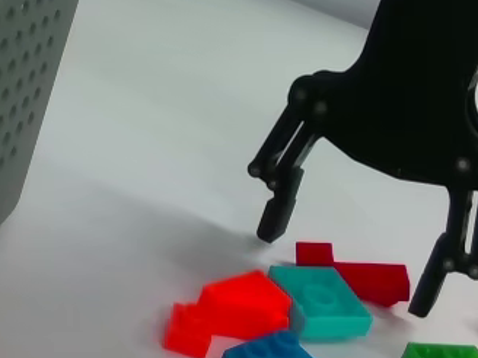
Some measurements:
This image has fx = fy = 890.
Give your best guess for how wide the red block at pixel (187, 338) is.
Answer: approx. 1.5 cm
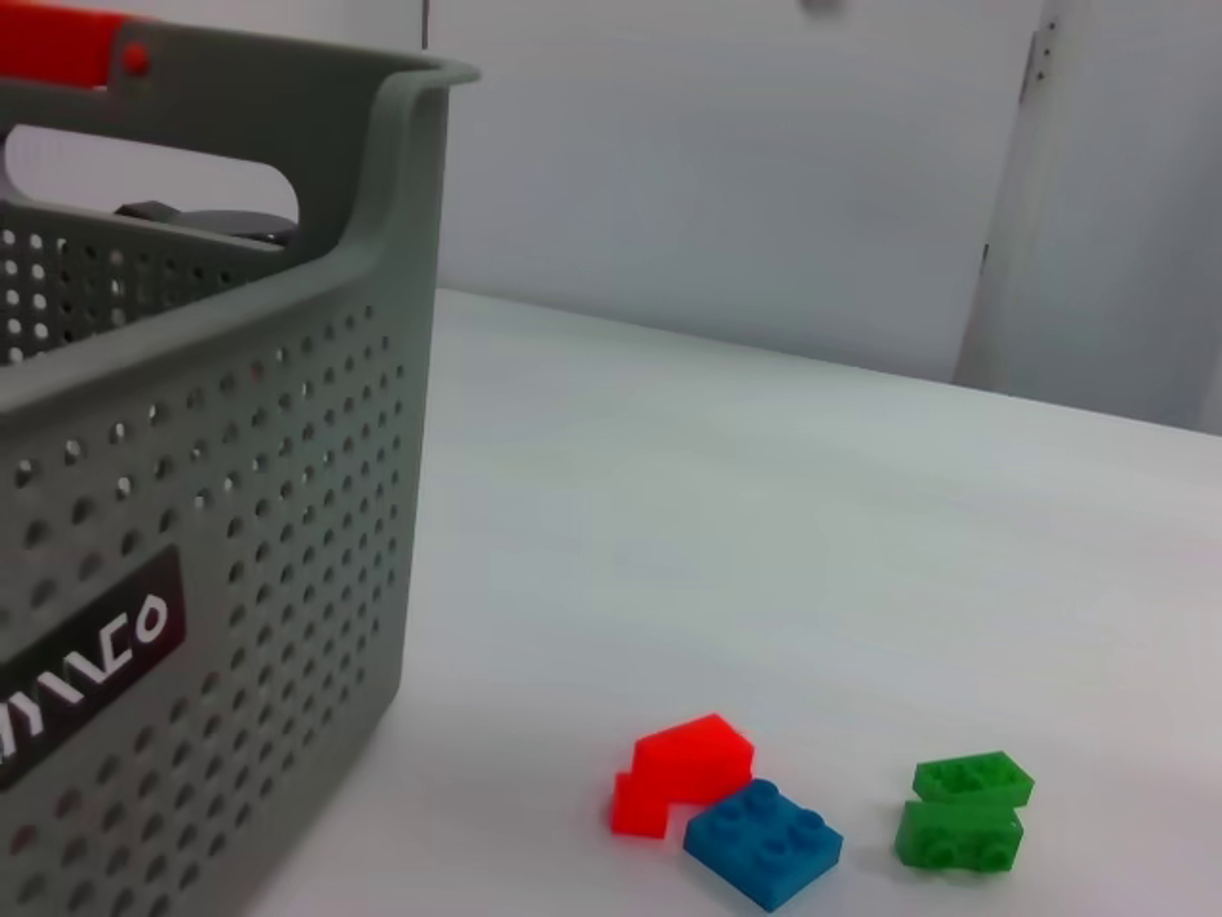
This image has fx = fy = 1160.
Give your best guess for how wide the green block at pixel (978, 839) is.
Answer: approx. 1.7 cm
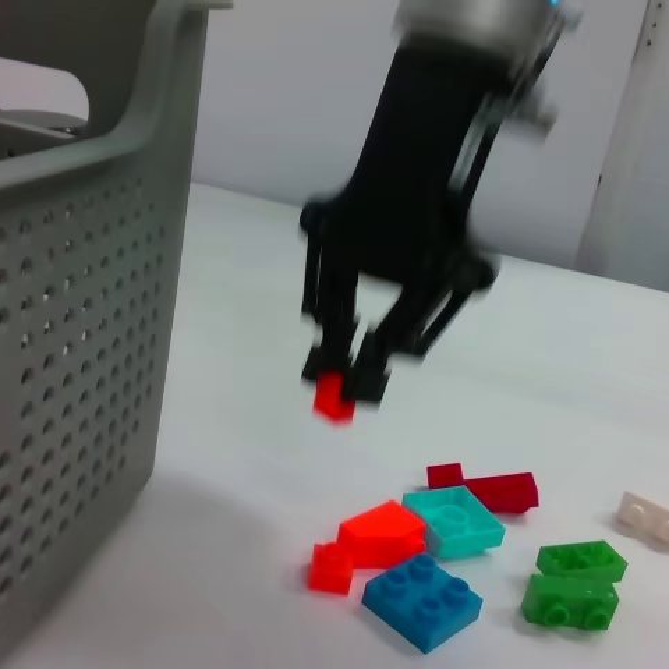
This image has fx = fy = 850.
Give your best guess for how wide the small red block at pixel (332, 563) is.
Answer: approx. 1.5 cm
